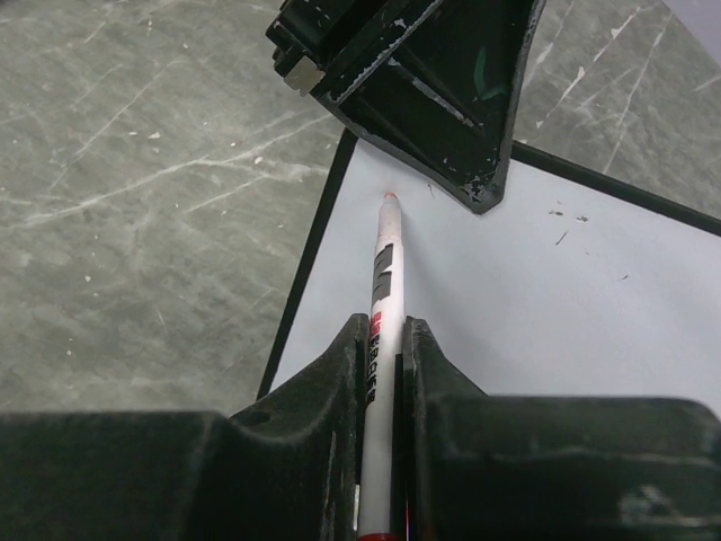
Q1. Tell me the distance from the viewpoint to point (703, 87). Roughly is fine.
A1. It's 19 inches away.

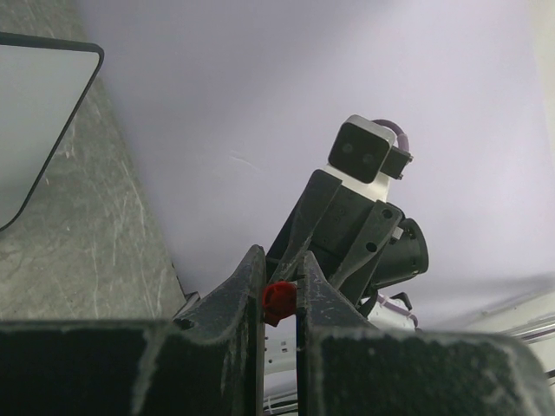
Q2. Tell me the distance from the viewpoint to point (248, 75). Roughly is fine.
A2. It's 31 inches away.

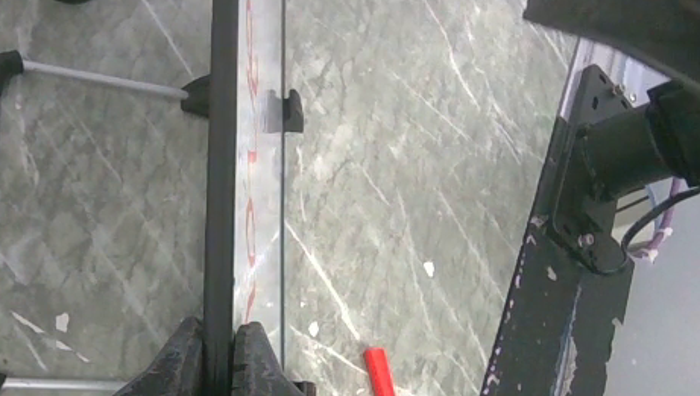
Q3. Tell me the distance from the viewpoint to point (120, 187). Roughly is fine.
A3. It's 12 inches away.

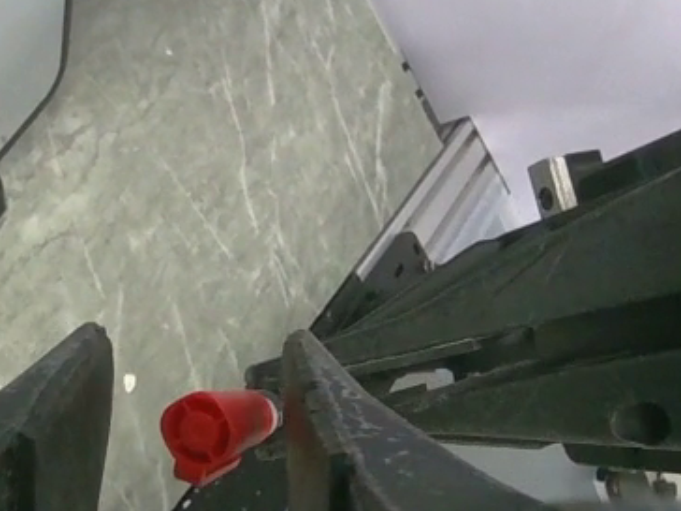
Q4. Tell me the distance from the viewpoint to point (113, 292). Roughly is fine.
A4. It's 18 inches away.

